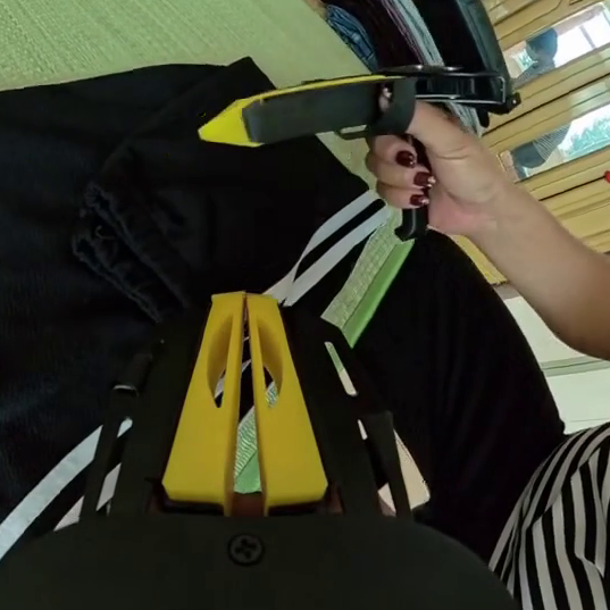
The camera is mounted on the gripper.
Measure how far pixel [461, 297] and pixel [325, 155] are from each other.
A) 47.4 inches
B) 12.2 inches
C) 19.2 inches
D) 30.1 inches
B
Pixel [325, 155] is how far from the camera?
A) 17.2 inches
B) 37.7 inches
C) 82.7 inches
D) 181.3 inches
A
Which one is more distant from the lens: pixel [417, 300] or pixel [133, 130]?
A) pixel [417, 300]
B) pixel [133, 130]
A
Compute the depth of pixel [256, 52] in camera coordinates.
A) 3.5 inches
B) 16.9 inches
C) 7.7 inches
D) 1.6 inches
B
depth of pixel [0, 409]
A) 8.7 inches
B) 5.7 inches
B
